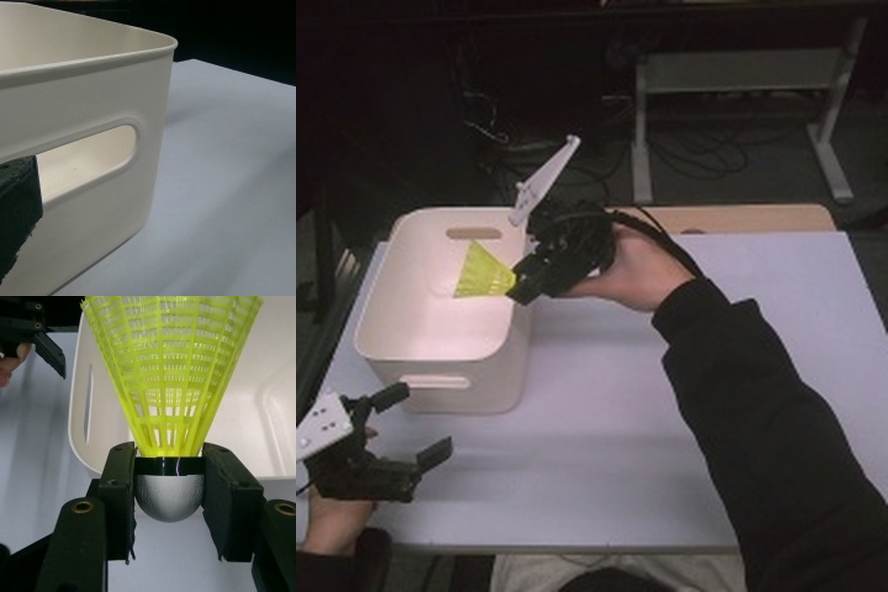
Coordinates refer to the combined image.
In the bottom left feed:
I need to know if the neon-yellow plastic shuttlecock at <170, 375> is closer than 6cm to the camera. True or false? False
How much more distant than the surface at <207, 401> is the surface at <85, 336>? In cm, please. 13.7
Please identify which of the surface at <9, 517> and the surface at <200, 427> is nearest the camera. surface at <200, 427>
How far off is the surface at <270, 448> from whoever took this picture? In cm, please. 33.7
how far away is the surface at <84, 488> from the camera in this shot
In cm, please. 30.7
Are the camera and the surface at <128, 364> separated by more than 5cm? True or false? True
